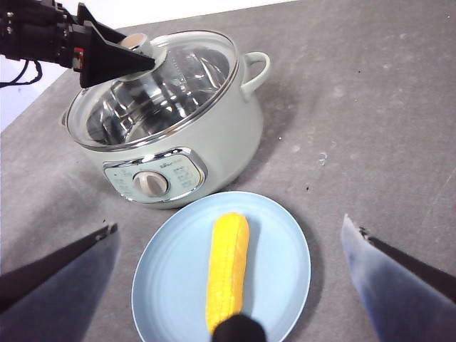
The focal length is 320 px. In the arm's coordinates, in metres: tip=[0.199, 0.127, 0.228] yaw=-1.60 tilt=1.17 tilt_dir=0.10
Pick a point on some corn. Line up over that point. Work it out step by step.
Corn: pixel (230, 231)
Spot straight below the gripper: below the image
Gap right in the image ≈ -0.053 m
Gap up in the image ≈ 0.126 m
Image right, in the arm's axes = (cos(yaw), sin(yaw)) = (cos(-1.60), sin(-1.60)) = (-0.029, -1.000)
Image up, in the arm's axes = (-sin(yaw), cos(yaw)) = (1.000, -0.029)
Move = gap right · image right + gap up · image up = -0.053 · (-0.029, -1.000) + 0.126 · (1.000, -0.029) = (0.128, 0.049) m
Goal = tip + move = (0.199, 0.127) + (0.128, 0.049) = (0.327, 0.176) m
Distance to move = √(0.128² + 0.049²) = 0.137 m
Lined up before the move (within 0.02 m)? 0.137 ≥ 0.02, so no
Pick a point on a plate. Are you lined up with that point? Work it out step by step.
Plate: pixel (168, 291)
Spot straight below the gripper: below the image
Gap right in the image ≈ -0.138 m
Gap up in the image ≈ 0.085 m
Image right, in the arm's axes = (cos(yaw), sin(yaw)) = (cos(-1.60), sin(-1.60)) = (-0.029, -1.000)
Image up, in the arm's axes = (-sin(yaw), cos(yaw)) = (1.000, -0.029)
Move = gap right · image right + gap up · image up = -0.138 · (-0.029, -1.000) + 0.085 · (1.000, -0.029) = (0.089, 0.136) m
Goal = tip + move = (0.199, 0.127) + (0.089, 0.136) = (0.288, 0.263) m
Distance to move = √(0.089² + 0.136²) = 0.163 m
Lined up (within 0.02 m)? 0.163 ≥ 0.02, so no
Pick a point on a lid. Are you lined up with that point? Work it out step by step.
Lid: pixel (122, 113)
Spot straight below the gripper: below the image
Gap right in the image ≈ -0.214 m
Gap up in the image ≈ 0.334 m
Image right, in the arm's axes = (cos(yaw), sin(yaw)) = (cos(-1.60), sin(-1.60)) = (-0.029, -1.000)
Image up, in the arm's axes = (-sin(yaw), cos(yaw)) = (1.000, -0.029)
Move = gap right · image right + gap up · image up = -0.214 · (-0.029, -1.000) + 0.334 · (1.000, -0.029) = (0.340, 0.204) m
Goal = tip + move = (0.199, 0.127) + (0.340, 0.204) = (0.539, 0.331) m
Distance to move = √(0.340² + 0.204²) = 0.397 m
Lined up (within 0.02 m)? 0.397 ≥ 0.02, so no
